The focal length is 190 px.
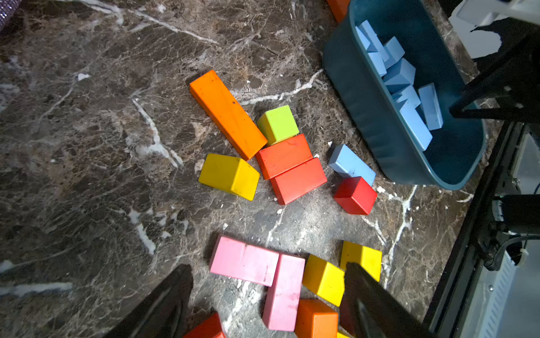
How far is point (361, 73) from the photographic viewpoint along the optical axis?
0.688 feet

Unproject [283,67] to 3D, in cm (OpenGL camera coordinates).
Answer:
(2.3, 11.4, -23.9)

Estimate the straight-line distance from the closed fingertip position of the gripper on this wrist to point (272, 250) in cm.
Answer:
9.0

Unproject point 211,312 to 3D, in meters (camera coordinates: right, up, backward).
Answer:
(-0.048, -0.123, -0.167)

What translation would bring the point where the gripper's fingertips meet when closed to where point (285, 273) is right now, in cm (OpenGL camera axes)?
(1.9, -4.7, -8.5)

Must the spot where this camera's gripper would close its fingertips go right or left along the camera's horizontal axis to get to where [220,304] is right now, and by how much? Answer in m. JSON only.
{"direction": "left", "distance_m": 0.040}

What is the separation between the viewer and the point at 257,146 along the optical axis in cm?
19.2

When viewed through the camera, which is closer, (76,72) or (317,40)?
(76,72)

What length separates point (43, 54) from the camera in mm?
154

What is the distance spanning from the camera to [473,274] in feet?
1.007

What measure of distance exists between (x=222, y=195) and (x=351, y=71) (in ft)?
0.642

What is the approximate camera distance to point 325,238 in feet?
0.717

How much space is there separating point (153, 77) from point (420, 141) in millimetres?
313

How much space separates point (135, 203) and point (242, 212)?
9.2 centimetres

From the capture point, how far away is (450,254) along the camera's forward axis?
30.4 centimetres

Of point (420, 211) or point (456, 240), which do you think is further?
point (456, 240)

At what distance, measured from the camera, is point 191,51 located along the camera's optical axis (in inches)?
7.86

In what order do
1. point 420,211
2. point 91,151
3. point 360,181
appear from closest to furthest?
point 91,151 < point 360,181 < point 420,211

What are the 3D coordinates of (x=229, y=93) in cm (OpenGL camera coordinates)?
(-3.6, 6.7, -19.1)

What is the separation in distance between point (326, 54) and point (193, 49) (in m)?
0.162

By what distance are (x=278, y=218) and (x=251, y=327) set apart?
9.7cm

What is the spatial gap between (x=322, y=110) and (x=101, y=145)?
0.237 m

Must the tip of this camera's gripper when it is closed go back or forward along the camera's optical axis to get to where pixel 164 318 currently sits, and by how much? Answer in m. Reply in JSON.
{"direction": "back", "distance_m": 0.023}

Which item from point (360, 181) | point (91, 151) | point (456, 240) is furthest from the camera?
point (456, 240)

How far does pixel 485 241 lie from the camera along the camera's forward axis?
31.7cm

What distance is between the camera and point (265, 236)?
7.66 inches

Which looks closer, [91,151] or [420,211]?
[91,151]
